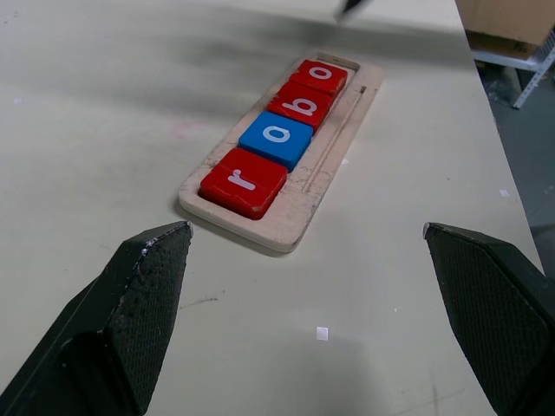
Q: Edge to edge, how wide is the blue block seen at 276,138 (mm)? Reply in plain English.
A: The estimated width of the blue block seen at 276,138 is 33 millimeters.
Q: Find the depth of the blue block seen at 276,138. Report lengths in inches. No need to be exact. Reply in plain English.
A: From the lens, the blue block seen at 276,138 is about 7 inches away.
